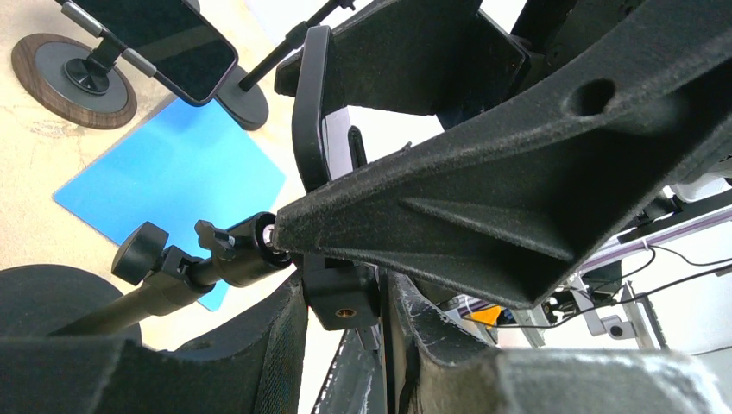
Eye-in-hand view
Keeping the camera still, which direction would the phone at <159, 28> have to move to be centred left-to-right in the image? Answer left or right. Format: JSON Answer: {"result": "right"}
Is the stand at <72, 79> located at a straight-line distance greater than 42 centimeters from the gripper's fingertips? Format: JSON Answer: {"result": false}
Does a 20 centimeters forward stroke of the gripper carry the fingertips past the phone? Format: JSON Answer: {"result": false}
